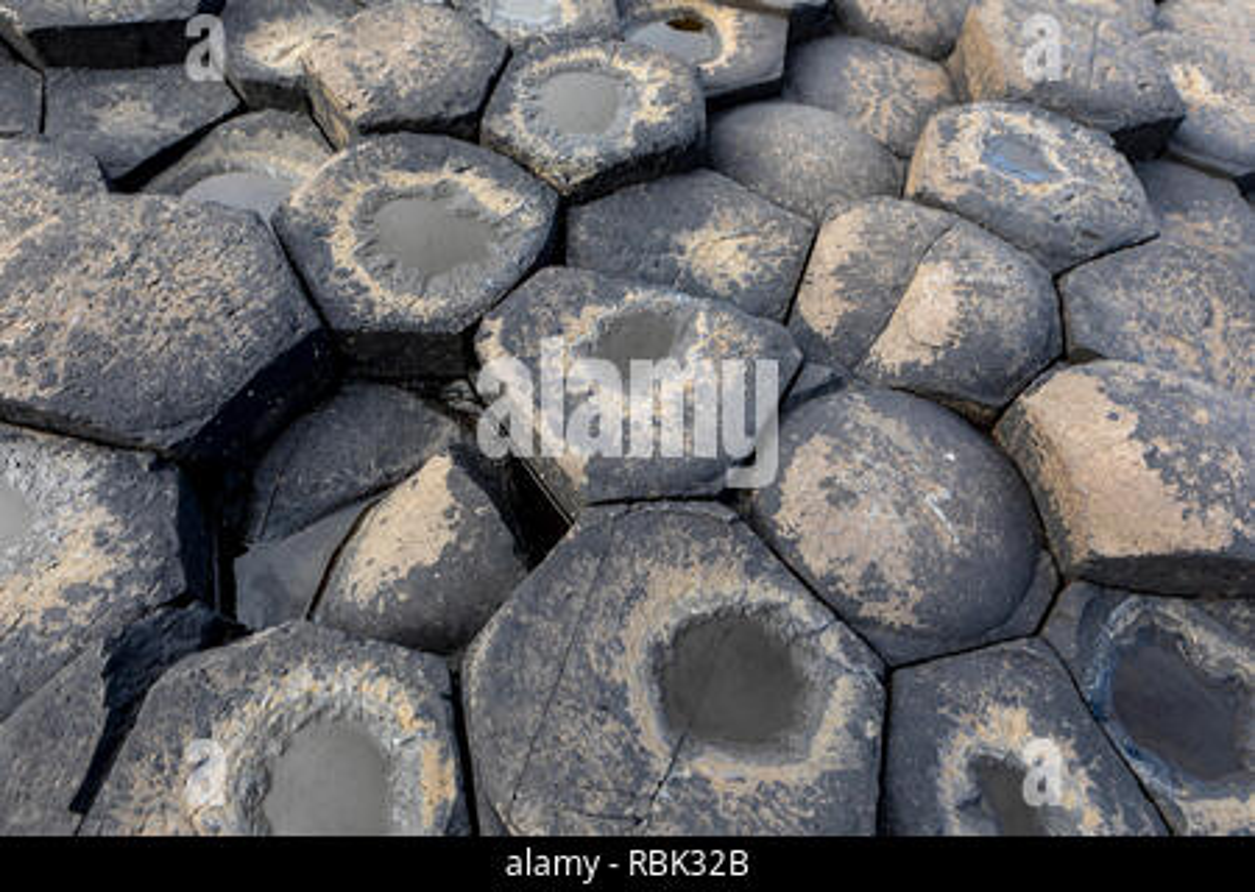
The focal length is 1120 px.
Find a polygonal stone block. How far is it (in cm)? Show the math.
Location: (670, 692)
Edges: (469, 659), (877, 720)
Apparent size = sqrt((877 - 469)^2 + (720 - 659)^2) = 413 px
Real size: about 44.0 cm
Depth = focal length * real size / apparent size = 1120 * 44.0 / 413 = 119.3 cm
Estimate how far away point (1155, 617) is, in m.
1.323
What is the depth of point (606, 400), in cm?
138.0
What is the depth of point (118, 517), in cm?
130.9
